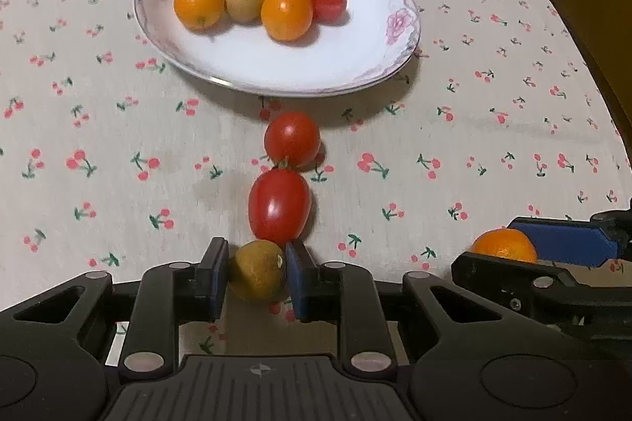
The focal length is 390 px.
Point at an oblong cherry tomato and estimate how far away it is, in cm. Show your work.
Pixel: (279, 206)
Endpoints: (248, 195), (308, 215)
Apparent span = √((308 − 248)² + (215 − 195)²) = 63 px
Actual span ≈ 2.9 cm
Depth = focal length × actual span / apparent span = 390 × 2.9 / 63 = 18.0 cm
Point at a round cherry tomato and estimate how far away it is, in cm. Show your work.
Pixel: (292, 140)
Endpoints: (264, 140), (320, 140)
Apparent span = 320 − 264 = 56 px
Actual span ≈ 2.9 cm
Depth = focal length × actual span / apparent span = 390 × 2.9 / 56 = 20.2 cm
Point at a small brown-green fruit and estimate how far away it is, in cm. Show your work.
Pixel: (258, 269)
Endpoints: (259, 240), (259, 300)
Apparent span = 300 − 240 = 60 px
Actual span ≈ 2.4 cm
Depth = focal length × actual span / apparent span = 390 × 2.4 / 60 = 15.6 cm
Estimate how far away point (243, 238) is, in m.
0.186
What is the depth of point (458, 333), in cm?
6.4
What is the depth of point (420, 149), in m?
0.219
